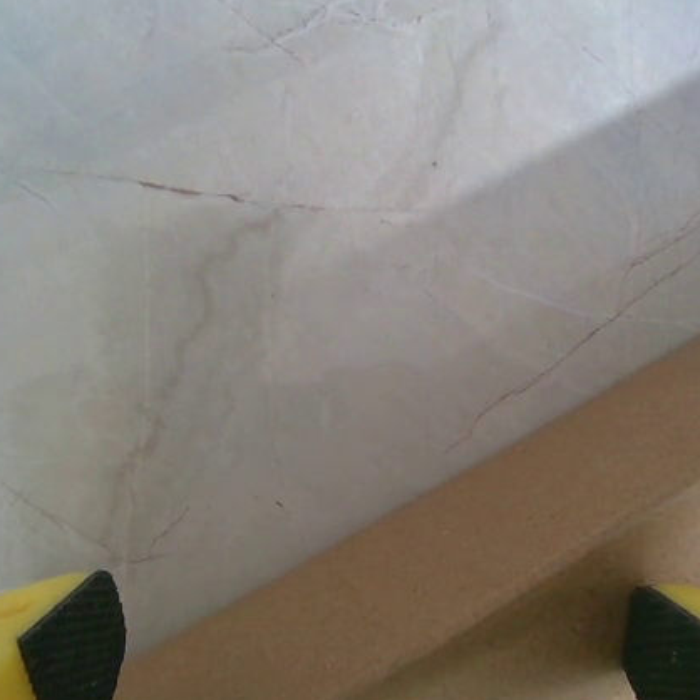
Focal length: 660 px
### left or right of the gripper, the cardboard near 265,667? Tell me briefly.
Compared with the jaws, the cardboard near 265,667 is off to the left.

